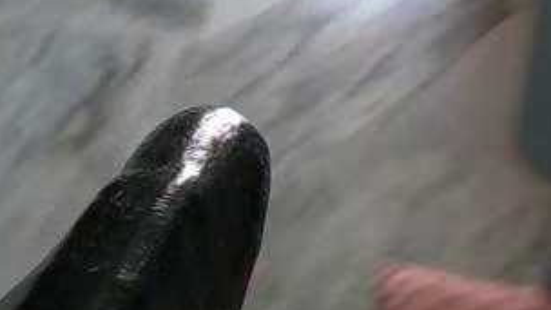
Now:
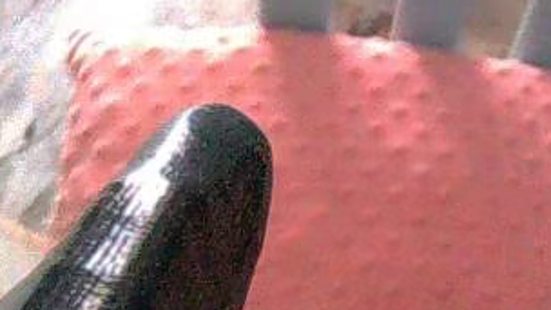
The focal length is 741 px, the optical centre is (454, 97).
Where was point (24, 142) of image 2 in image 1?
out of view
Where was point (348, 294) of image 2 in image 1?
out of view
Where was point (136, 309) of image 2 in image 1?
on the gripper
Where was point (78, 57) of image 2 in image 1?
[389, 291]
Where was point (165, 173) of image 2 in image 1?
on the gripper
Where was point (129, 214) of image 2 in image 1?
on the gripper
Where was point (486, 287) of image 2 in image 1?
out of view
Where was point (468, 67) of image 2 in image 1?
out of view
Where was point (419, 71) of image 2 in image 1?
out of view
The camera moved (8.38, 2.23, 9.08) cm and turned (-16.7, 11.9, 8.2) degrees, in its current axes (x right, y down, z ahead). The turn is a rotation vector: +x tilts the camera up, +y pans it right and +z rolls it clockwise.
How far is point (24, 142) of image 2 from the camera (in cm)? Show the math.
Same point in image 1: out of view, so can't triangulate
Depth ≈ 78.6 cm
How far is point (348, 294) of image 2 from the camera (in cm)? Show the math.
Same point in image 1: out of view, so can't triangulate
Depth ≈ 40.4 cm
